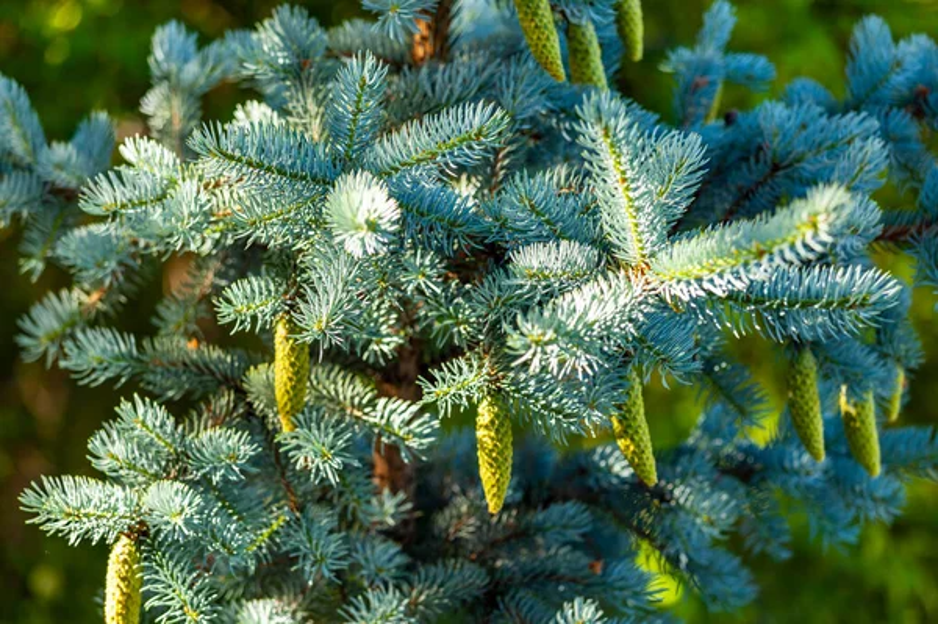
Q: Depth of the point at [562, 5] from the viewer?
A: Around 101.5 centimetres.
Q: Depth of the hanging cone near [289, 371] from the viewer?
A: Around 95.8 centimetres.
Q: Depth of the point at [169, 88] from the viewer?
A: Around 118.5 centimetres.
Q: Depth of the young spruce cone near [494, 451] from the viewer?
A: Around 91.5 centimetres.
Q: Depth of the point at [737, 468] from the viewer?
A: Around 122.1 centimetres.
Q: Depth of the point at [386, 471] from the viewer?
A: Around 117.6 centimetres.
